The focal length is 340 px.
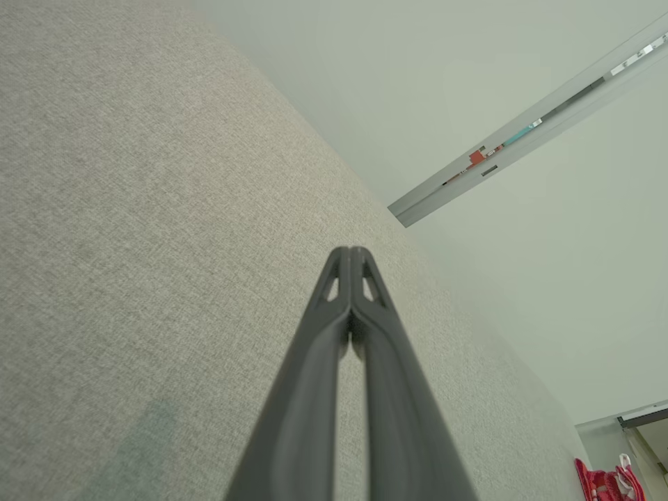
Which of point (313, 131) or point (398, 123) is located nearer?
point (313, 131)

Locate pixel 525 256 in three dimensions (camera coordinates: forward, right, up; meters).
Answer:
(0.816, 0.466, -0.014)

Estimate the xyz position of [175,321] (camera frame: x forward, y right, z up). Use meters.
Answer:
(0.172, -0.080, -0.036)

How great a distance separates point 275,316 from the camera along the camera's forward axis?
0.218 meters

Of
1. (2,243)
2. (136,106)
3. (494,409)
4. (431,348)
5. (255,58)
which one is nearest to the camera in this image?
(2,243)

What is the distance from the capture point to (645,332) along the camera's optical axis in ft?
2.885

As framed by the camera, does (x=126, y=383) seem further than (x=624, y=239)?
No

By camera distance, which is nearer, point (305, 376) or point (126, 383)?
point (305, 376)

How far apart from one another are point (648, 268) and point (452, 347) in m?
0.735

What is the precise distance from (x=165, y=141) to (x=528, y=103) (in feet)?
2.189

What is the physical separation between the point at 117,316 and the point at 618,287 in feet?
3.425

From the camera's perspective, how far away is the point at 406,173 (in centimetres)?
75.5

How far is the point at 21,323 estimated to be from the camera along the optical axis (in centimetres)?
13.0

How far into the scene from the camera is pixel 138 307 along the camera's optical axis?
0.163m

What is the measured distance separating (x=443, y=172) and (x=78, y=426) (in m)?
0.737

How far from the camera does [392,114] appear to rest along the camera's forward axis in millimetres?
689

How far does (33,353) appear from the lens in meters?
0.129

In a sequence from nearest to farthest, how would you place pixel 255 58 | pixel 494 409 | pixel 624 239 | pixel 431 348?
pixel 431 348
pixel 494 409
pixel 255 58
pixel 624 239

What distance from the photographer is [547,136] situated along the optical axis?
2.158 ft

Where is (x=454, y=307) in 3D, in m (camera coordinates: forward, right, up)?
(0.452, 0.160, -0.075)

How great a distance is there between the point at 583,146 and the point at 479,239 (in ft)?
0.923

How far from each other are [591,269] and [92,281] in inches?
38.63

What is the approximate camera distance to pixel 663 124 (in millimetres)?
605
